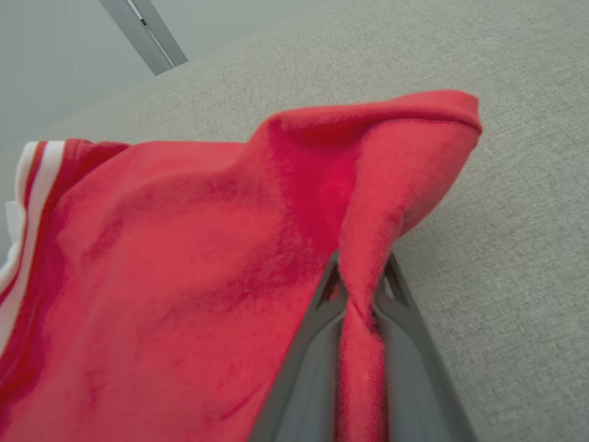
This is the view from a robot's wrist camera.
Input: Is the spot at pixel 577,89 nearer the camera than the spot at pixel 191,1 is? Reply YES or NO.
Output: YES.
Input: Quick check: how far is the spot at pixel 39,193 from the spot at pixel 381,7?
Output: My estimate is 0.273 meters.
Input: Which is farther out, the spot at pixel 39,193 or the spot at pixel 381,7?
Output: The spot at pixel 381,7 is deeper.
